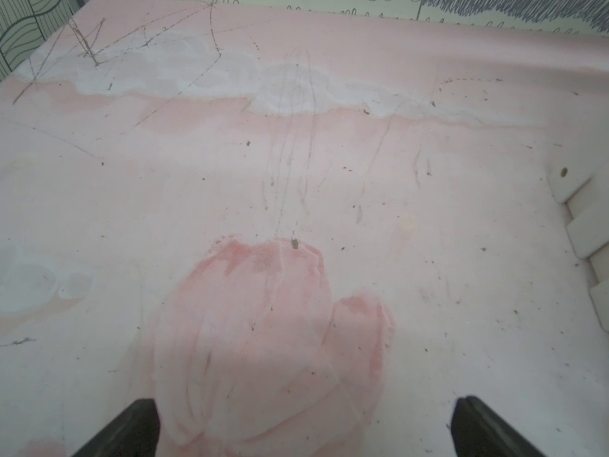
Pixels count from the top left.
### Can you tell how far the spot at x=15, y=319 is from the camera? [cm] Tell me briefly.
The spot at x=15, y=319 appears at a camera distance of 15.0 cm.

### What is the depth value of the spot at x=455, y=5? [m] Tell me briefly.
The spot at x=455, y=5 has a depth from the camera of 0.356 m.

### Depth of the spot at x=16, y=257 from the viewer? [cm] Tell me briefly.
The camera is separated from the spot at x=16, y=257 by 16.9 cm.

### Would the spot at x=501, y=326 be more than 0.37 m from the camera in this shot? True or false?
false

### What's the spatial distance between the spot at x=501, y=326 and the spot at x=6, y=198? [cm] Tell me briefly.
As the crow flies, the spot at x=501, y=326 to the spot at x=6, y=198 is 28.8 cm.

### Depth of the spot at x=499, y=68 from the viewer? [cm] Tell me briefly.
The estimated depth of the spot at x=499, y=68 from the camera is 28.8 cm.

